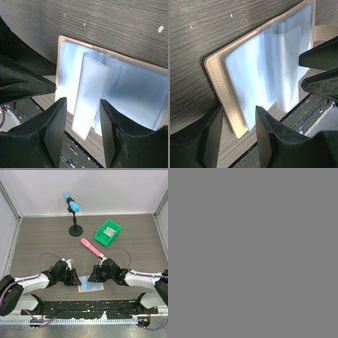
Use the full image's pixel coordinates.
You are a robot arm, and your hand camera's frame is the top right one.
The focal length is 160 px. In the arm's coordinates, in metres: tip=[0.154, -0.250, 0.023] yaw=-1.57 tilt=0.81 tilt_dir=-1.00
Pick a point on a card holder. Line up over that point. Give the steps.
Card holder: pixel (219, 82)
Spot straight below the gripper: (232, 105)
Offset right in the picture ≈ -0.013 m
Offset up in the picture ≈ 0.027 m
Picture right, in the arm's axes = (cos(yaw), sin(yaw)) = (cos(-1.57), sin(-1.57)) = (0.001, -1.000)
Picture up, in the arm's axes = (-sin(yaw), cos(yaw)) = (1.000, 0.001)
Move = offset right × picture right + offset up × picture up = -0.013 × (0.001, -1.000) + 0.027 × (1.000, 0.001) = (0.027, 0.013) m
New position = tip + move = (0.154, -0.250) + (0.027, 0.013) = (0.181, -0.237) m
Length of the move = √(0.027² + 0.013²) = 0.030 m
Already lined up (within 0.02 m)? 0.030 ≥ 0.02, so no
